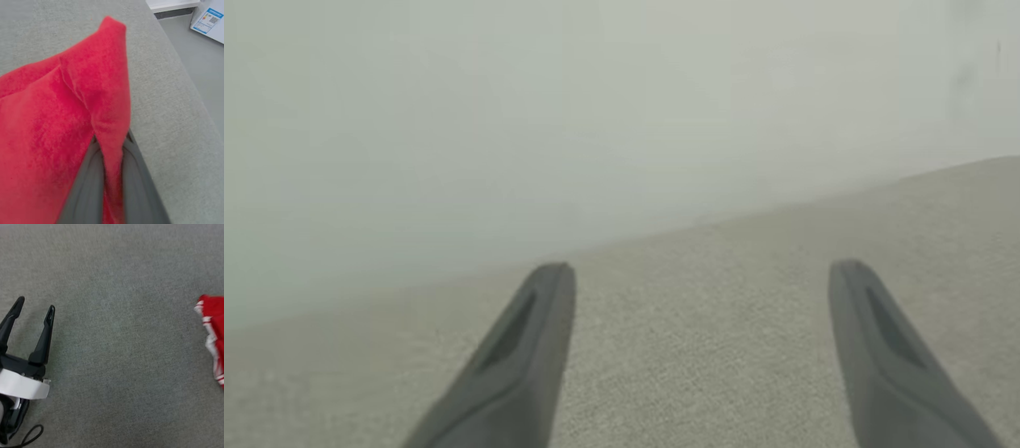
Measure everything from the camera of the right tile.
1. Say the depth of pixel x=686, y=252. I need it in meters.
0.365 m
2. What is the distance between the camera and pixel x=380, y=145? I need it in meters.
0.454 m
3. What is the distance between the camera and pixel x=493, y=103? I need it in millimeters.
473 mm
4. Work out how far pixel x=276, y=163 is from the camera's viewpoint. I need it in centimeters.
43.3 cm
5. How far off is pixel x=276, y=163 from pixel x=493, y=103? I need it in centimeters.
13.8 cm
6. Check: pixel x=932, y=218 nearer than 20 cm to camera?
no
